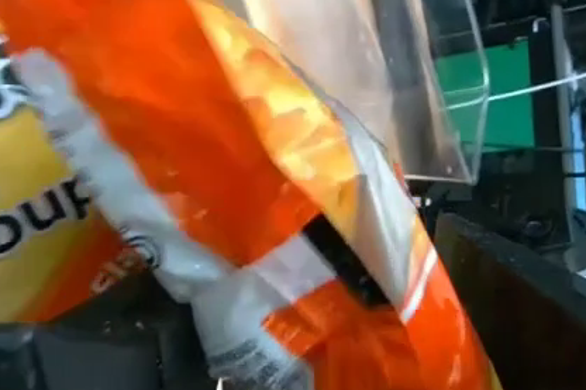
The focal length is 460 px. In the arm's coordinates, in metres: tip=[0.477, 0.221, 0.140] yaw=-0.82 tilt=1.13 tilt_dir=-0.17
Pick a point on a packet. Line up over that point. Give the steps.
Packet: pixel (240, 173)
Spot straight below the gripper: (24, 240)
Error right in the picture: about -0.047 m (measured parallel to the ground, though from here the point appears right of the landing spot)
Error up in the picture: about 0.005 m
Picture right, in the arm's axes = (cos(yaw), sin(yaw)) = (cos(-0.82), sin(-0.82)) = (0.682, -0.731)
Picture up, in the arm's axes = (-sin(yaw), cos(yaw)) = (0.731, 0.682)
Move = error right * picture right + error up * picture up = -0.047 * (0.682, -0.731) + 0.005 * (0.731, 0.682) = (-0.028, 0.038) m
Goal = tip + move = (0.477, 0.221) + (-0.028, 0.038) = (0.449, 0.259) m
Length of the move = sqrt((-0.028)^2 + 0.038^2) = 0.047 m
Lined up already (within 0.02 m)? 0.047 >= 0.02, so no
